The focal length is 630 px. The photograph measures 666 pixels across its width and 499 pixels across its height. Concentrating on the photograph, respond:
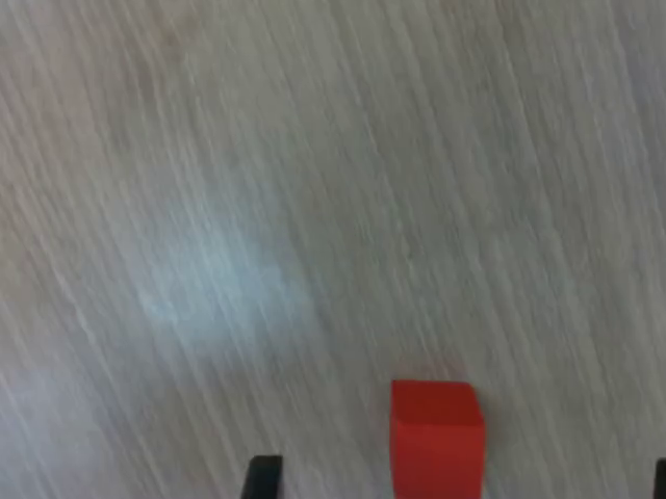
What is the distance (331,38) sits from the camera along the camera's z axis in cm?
17.7

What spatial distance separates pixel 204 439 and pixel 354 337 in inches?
2.44

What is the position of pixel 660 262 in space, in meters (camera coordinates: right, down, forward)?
(0.098, 0.003, 0.193)

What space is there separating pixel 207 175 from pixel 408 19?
0.236ft

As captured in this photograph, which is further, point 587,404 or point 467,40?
point 587,404

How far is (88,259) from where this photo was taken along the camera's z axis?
196 mm

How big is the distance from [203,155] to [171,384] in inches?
2.99

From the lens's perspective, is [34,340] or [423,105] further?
[34,340]

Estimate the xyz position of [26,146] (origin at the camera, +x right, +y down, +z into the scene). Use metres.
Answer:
(-0.089, -0.031, 0.187)

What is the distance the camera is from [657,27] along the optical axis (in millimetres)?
175

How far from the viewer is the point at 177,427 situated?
21.2 centimetres

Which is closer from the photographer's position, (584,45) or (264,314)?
(584,45)

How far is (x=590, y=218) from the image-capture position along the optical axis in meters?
0.189

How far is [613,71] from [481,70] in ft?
0.119

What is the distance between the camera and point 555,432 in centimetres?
20.9

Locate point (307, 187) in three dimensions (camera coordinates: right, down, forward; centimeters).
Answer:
(-0.7, -1.9, 18.9)

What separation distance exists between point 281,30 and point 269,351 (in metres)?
0.097

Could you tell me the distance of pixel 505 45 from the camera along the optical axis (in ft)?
0.580

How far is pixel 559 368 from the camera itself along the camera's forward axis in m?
0.203

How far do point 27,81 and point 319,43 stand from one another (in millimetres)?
84

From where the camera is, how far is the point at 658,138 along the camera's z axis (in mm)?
183
